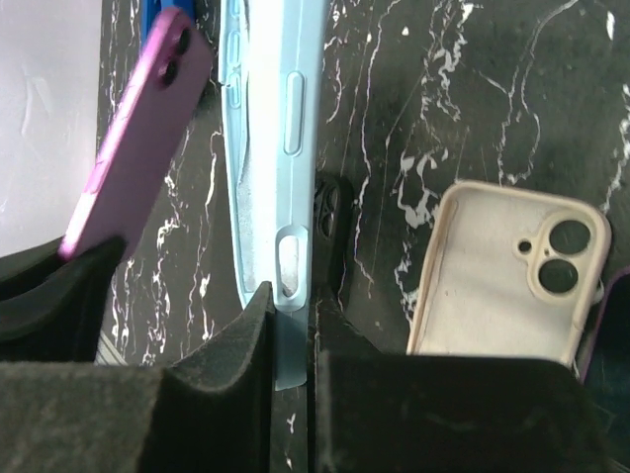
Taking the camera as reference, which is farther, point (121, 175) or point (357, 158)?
point (357, 158)

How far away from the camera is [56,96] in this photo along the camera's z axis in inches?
24.29

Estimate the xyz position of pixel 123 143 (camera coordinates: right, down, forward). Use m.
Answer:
(-0.096, -0.046, 0.214)

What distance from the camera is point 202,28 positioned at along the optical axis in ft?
1.316

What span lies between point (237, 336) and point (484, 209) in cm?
15.6

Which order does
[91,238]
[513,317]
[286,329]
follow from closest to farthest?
[286,329]
[513,317]
[91,238]

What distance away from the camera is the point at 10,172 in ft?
1.984

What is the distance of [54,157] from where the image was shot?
2.085 ft

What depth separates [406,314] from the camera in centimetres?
24.7

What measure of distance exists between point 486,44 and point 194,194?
0.990 ft

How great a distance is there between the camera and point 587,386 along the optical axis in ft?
0.579

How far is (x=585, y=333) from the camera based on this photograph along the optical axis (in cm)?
17.8

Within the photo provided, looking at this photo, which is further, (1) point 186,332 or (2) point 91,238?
(1) point 186,332

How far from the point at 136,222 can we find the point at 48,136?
48.9 centimetres

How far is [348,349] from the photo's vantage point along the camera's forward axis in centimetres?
8.4

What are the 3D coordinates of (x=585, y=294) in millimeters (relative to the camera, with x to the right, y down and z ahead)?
(112, 24, 175)

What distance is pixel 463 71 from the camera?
0.216 meters

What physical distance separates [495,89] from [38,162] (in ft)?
2.119

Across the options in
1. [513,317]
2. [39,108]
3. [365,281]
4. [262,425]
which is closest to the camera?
[262,425]

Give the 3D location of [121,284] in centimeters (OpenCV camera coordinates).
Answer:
(-26.8, 6.6, 59.1)

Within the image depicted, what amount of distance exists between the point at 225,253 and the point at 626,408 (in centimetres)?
30.6

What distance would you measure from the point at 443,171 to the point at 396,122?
0.043m

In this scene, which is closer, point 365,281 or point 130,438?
point 130,438
